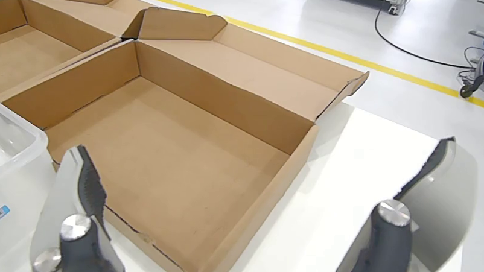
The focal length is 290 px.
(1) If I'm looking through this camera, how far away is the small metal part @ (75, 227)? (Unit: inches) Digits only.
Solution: 3.2
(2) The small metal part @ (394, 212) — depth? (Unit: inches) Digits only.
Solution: 3.3
